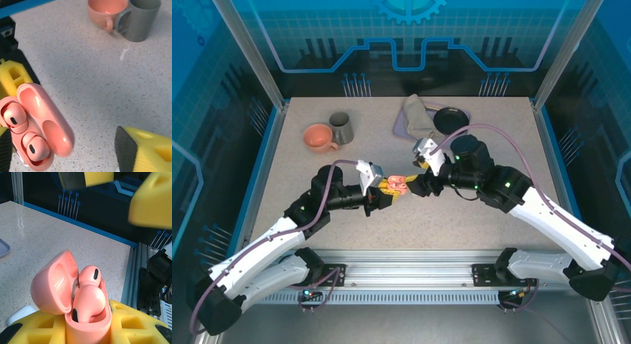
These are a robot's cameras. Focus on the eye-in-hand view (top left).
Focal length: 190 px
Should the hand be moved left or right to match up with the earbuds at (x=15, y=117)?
left
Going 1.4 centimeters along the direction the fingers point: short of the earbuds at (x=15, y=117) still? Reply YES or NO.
YES
